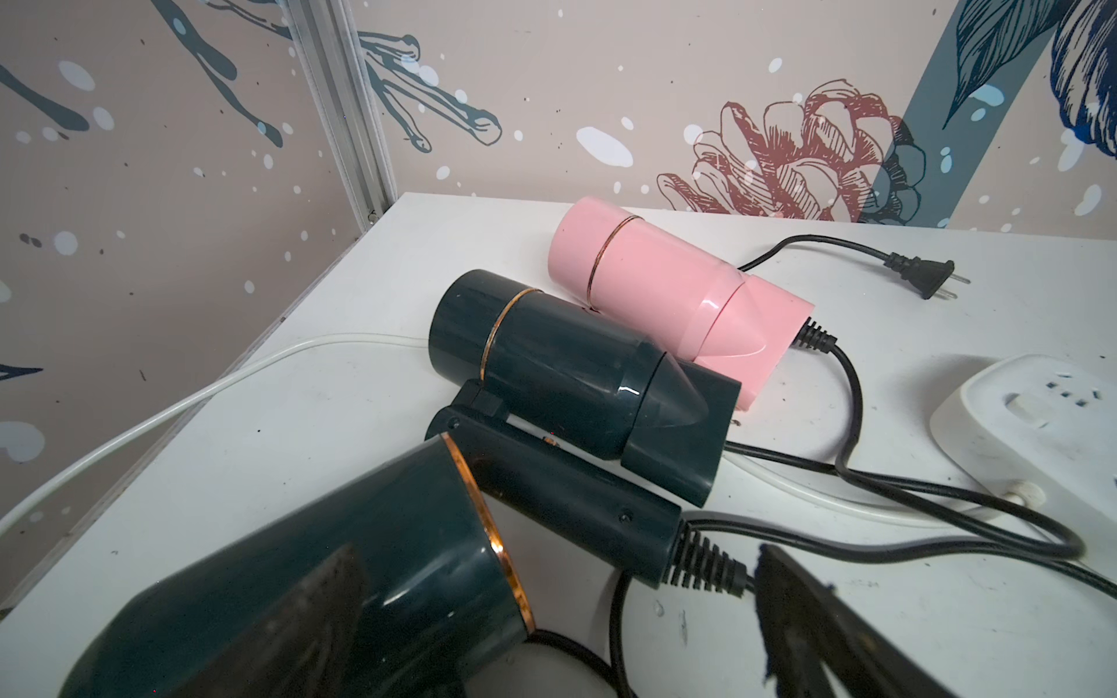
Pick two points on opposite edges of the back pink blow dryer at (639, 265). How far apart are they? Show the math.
Real span ≈ 15.7 cm
Edge pixels: (564, 216), (779, 358)
Span in pixels = √((779 - 564)² + (358 - 216)²) = 258 px
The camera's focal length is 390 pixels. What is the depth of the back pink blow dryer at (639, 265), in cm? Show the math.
Depth = focal length × real span / span in pixels = 390 × 15.7 / 258 = 23.7 cm
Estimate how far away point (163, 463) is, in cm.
21.3
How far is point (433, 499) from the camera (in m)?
0.12
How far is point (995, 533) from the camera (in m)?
0.18
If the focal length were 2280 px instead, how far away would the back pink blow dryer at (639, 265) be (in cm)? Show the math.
Depth = focal length × real span / span in pixels = 2280 × 15.7 / 258 = 138.7 cm
